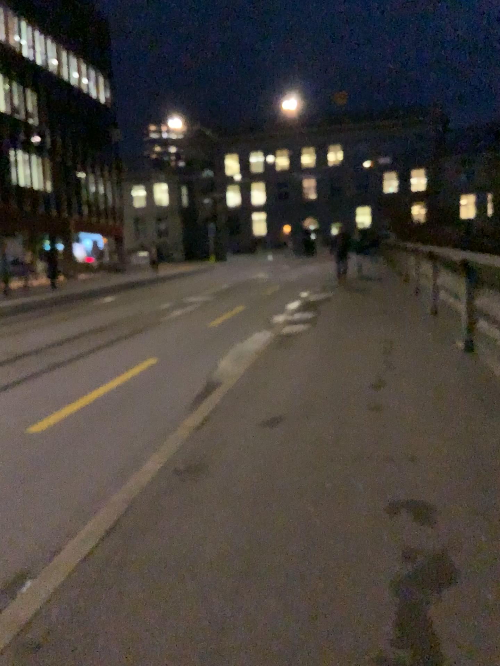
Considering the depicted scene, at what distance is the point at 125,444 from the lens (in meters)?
4.40

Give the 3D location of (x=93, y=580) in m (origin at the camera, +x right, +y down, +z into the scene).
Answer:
(-0.69, 1.13, 2.50)

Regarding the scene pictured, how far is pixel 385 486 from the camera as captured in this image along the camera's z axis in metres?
3.18

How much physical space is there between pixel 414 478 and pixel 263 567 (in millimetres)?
1181

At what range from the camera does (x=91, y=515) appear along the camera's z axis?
10.8 ft

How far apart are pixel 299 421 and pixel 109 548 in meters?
2.07

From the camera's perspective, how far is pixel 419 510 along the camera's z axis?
2875mm

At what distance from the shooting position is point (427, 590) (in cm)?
222

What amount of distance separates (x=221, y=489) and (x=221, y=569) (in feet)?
2.77

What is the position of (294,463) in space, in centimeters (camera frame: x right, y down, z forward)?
(29, 89, 365)

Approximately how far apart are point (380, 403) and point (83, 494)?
2.50 meters

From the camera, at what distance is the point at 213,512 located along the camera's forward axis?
304cm

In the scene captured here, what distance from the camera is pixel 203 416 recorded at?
16.0 feet

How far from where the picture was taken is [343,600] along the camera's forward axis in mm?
2211

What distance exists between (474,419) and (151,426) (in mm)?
2566

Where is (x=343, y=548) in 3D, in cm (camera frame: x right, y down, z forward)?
(44, 103, 258)

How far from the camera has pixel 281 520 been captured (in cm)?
290
